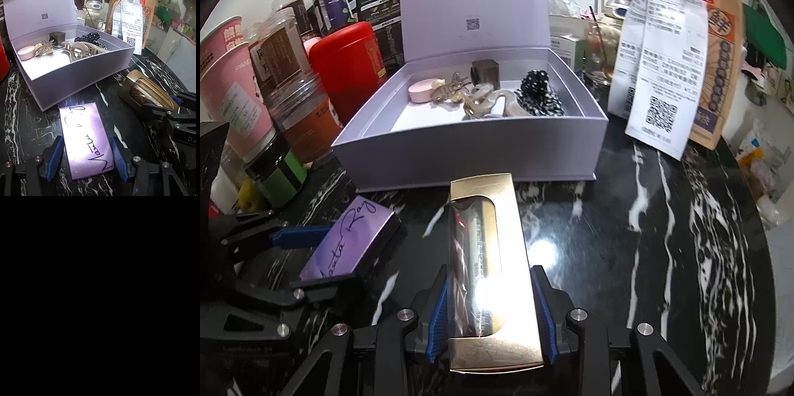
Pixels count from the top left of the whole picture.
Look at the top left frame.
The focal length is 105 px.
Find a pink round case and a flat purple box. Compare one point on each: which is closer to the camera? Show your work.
Pink round case: at (26, 52), depth ≈ 19.3 cm
Flat purple box: at (85, 132), depth ≈ 11.6 cm
Depths: 11.6 < 19.3
Closer: flat purple box
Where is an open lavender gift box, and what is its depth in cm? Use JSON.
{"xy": [78, 77], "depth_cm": 14.5}
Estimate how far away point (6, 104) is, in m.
0.144
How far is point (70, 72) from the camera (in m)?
0.128
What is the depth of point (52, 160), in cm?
7.6
